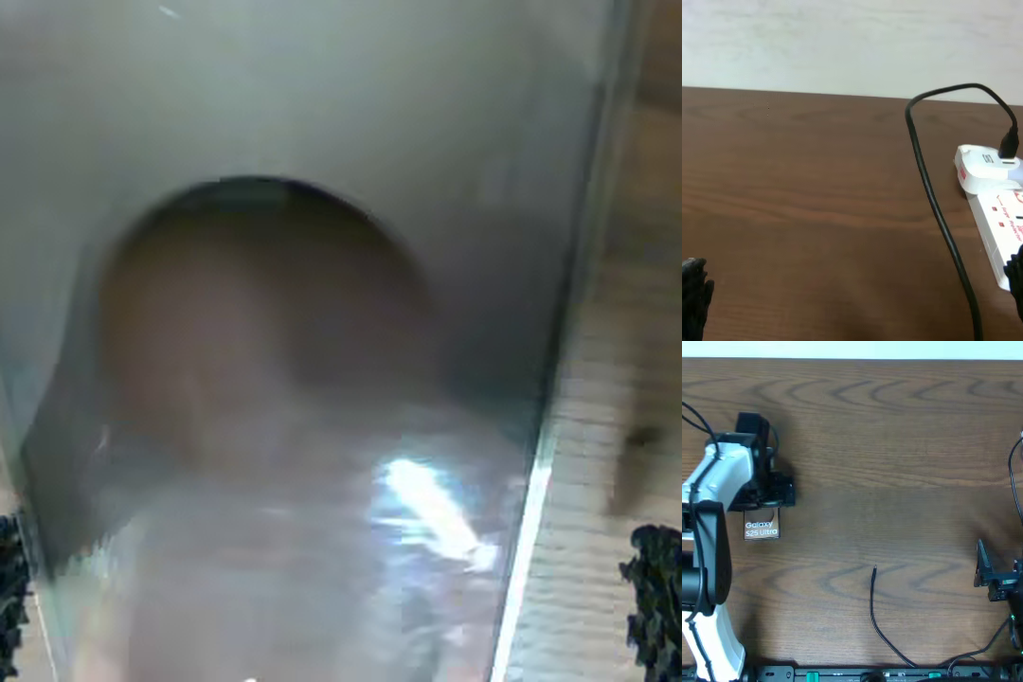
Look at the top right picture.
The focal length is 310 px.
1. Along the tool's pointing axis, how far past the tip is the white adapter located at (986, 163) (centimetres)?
about 23.1 centimetres
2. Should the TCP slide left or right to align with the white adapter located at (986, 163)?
right
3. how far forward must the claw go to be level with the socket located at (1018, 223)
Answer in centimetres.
about 18.2 centimetres
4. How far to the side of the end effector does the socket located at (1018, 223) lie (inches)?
right 6.6 inches
